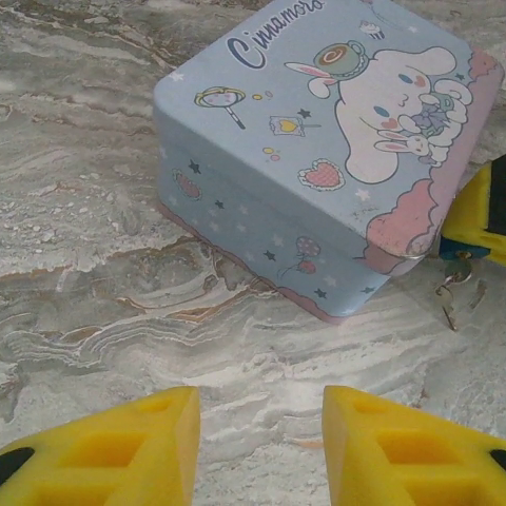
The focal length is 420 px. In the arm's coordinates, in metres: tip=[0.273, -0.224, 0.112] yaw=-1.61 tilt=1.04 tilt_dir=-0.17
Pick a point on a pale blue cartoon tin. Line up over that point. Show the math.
Pale blue cartoon tin: pixel (318, 132)
Spot straight below the gripper: (212, 460)
Error right in the image ≈ 0.029 m
Error up in the image ≈ 0.118 m
Image right, in the arm's axes = (cos(yaw), sin(yaw)) = (cos(-1.61), sin(-1.61)) = (-0.039, -0.999)
Image up, in the arm's axes = (-sin(yaw), cos(yaw)) = (0.999, -0.039)
Move = error right * image right + error up * image up = 0.029 * (-0.039, -0.999) + 0.118 * (0.999, -0.039) = (0.117, -0.034) m
Goal = tip + move = (0.273, -0.224) + (0.117, -0.034) = (0.390, -0.258) m
Length of the move = sqrt(0.117^2 + (-0.034)^2) = 0.122 m
Lined up before the move (within 0.02 m)? 0.122 >= 0.02, so no
